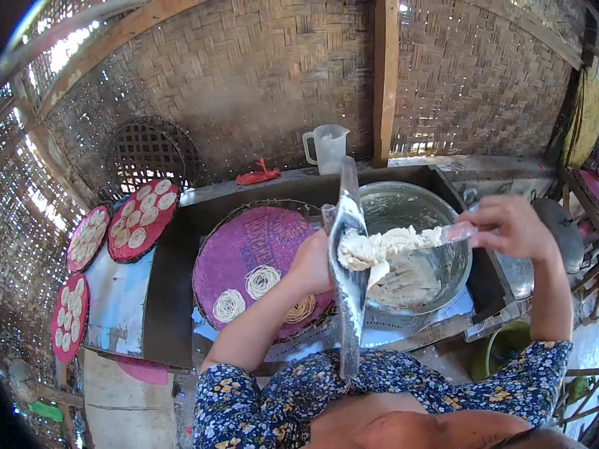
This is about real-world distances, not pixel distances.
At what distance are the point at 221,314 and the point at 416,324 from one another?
53.1cm

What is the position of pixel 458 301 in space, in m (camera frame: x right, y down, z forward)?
(0.494, 0.244, 0.568)

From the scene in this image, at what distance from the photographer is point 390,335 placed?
561 millimetres

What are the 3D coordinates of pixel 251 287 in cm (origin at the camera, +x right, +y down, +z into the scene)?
(-11.0, 14.1, 50.3)

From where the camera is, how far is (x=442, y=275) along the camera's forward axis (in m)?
0.604

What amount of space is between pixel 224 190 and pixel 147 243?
407 millimetres

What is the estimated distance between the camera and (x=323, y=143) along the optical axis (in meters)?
0.790

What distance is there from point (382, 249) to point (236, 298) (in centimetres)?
36.4

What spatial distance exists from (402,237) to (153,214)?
0.715 metres

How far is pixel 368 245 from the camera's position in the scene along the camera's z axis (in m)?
0.248

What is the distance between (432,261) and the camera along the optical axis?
668mm

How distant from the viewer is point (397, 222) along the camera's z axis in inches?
30.39

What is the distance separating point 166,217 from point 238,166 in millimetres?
371

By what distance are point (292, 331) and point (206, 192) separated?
706 millimetres

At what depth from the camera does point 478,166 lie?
2.555ft

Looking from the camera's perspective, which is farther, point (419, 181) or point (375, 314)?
point (419, 181)

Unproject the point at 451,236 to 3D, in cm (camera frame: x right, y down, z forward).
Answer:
(18.6, 1.5, 23.8)

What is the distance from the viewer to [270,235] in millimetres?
582

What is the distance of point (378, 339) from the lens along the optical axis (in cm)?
56.5
